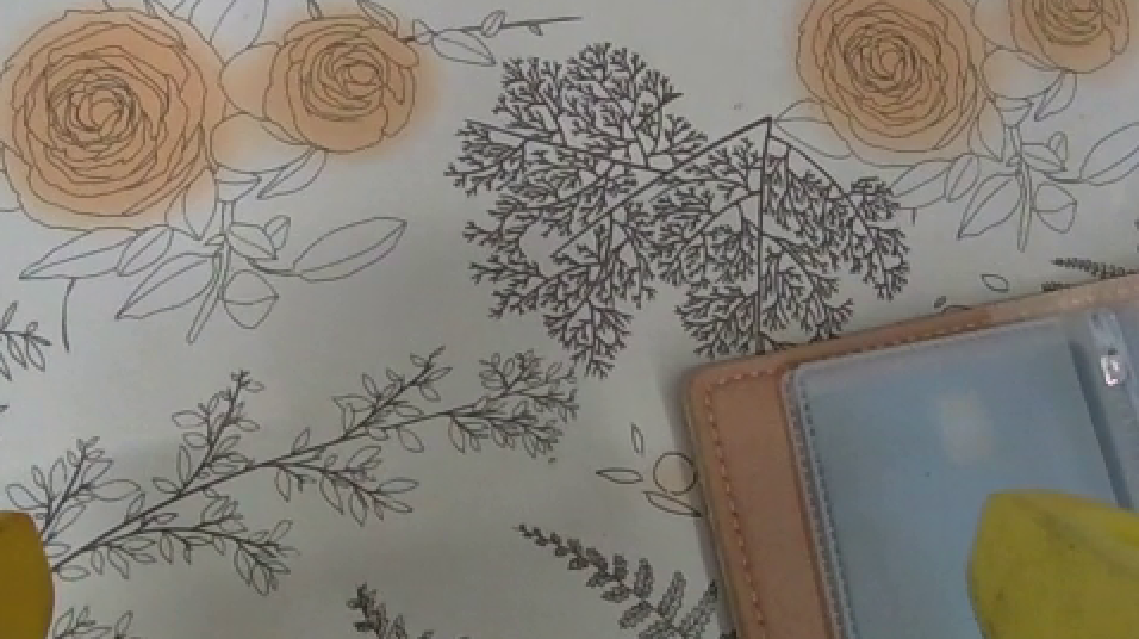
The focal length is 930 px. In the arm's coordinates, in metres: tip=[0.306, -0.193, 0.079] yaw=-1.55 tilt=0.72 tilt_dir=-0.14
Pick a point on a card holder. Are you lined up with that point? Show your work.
Card holder: pixel (1113, 404)
Where the gripper would land if lowered vertically: (454, 512)
Gap right in the image ≈ 0.122 m
Gap up in the image ≈ 0.015 m
Image right, in the arm's axes = (cos(yaw), sin(yaw)) = (cos(-1.55), sin(-1.55)) = (0.021, -1.000)
Image up, in the arm's axes = (-sin(yaw), cos(yaw)) = (1.000, 0.021)
Move = gap right · image right + gap up · image up = 0.122 · (0.021, -1.000) + 0.015 · (1.000, 0.021) = (0.018, -0.122) m
Goal = tip + move = (0.306, -0.193) + (0.018, -0.122) = (0.324, -0.315) m
Length of the move = √(0.018² + (-0.122)²) = 0.123 m
Lined up (within 0.02 m)? 0.123 ≥ 0.02, so no
